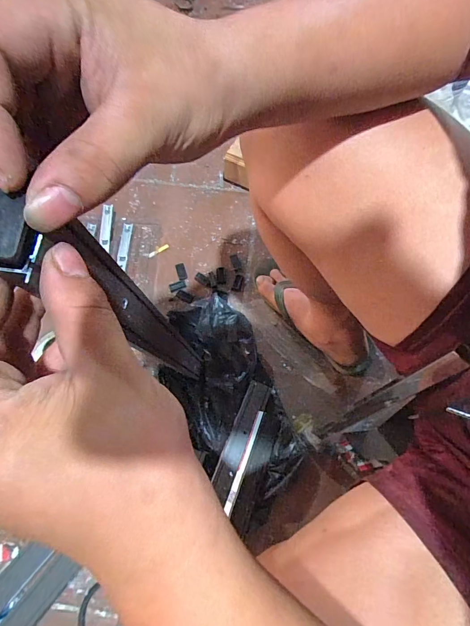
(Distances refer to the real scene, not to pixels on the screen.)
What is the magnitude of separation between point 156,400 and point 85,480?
0.035 meters

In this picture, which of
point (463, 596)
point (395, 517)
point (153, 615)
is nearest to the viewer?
point (153, 615)

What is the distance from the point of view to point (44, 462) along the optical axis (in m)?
0.101

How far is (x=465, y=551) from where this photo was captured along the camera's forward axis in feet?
0.801

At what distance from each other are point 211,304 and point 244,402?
0.596ft

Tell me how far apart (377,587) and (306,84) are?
30.8 centimetres

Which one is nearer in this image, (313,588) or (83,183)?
(83,183)

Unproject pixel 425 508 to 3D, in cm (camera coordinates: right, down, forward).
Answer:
(15.1, 15.5, 27.5)

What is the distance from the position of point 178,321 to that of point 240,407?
0.185 meters

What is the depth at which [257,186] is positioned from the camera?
1.100 ft

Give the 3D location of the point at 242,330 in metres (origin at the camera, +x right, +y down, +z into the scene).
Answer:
(0.013, 0.031, 0.611)

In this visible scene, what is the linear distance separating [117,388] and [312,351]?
574 mm

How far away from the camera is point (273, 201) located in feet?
1.062

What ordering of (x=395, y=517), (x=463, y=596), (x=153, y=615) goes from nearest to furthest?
1. (x=153, y=615)
2. (x=463, y=596)
3. (x=395, y=517)

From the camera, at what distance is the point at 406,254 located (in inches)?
11.93

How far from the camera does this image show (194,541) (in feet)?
0.397

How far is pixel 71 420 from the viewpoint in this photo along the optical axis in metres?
0.110

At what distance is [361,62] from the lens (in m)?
0.201

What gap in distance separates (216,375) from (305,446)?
0.189 m

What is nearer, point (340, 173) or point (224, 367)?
point (340, 173)

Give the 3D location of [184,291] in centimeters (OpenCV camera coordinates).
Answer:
(-10.1, -4.3, 69.7)

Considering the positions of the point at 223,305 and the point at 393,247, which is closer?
the point at 393,247

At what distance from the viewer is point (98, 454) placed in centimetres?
10.9
